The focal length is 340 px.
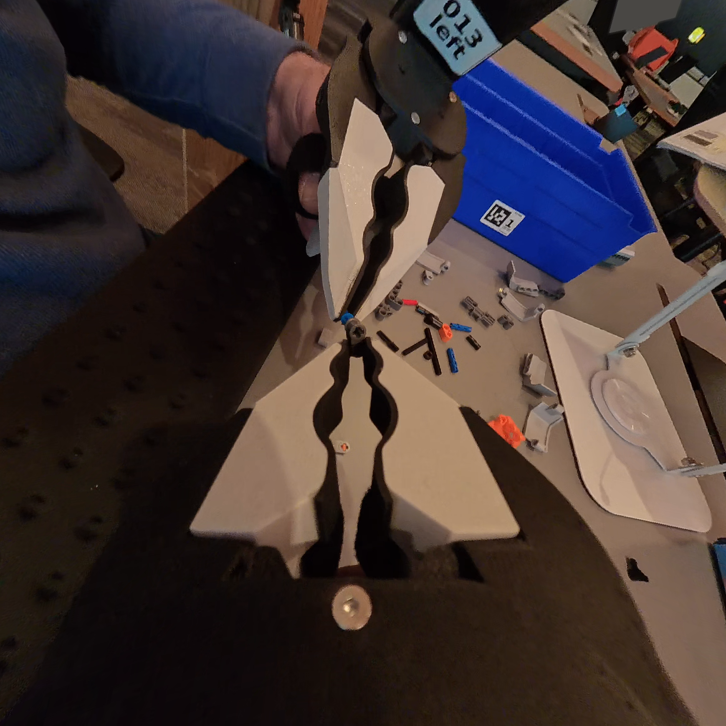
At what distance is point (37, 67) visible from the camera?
15.8 cm

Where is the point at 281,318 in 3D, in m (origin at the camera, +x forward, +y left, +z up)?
(0.236, 0.058, 0.030)

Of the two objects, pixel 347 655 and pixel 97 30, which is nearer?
pixel 347 655

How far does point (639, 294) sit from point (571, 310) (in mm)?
205

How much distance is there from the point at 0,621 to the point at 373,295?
0.617ft

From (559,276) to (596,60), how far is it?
163.2 centimetres

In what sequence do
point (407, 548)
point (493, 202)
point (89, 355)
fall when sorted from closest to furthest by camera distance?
point (407, 548)
point (89, 355)
point (493, 202)

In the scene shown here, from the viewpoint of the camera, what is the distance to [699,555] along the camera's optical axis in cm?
30.2

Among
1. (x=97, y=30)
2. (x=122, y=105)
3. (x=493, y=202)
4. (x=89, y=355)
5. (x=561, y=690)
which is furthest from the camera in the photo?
(x=122, y=105)

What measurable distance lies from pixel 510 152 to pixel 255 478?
39.9 centimetres

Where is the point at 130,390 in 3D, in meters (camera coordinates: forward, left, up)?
(0.169, 0.119, -0.015)

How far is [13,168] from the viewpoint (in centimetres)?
16.0

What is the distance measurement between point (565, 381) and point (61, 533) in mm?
397

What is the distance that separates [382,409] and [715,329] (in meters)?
0.779

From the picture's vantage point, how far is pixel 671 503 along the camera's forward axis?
1.042 ft

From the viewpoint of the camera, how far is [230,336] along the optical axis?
0.679ft

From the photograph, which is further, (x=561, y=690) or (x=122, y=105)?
(x=122, y=105)

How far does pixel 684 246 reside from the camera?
0.928 metres

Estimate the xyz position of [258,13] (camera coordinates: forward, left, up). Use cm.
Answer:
(51.1, 15.4, 50.9)

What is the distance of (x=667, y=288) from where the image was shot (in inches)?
23.57

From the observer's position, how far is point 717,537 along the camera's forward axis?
324 millimetres

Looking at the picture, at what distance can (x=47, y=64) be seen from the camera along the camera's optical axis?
0.163 metres

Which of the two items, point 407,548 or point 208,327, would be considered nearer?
point 407,548
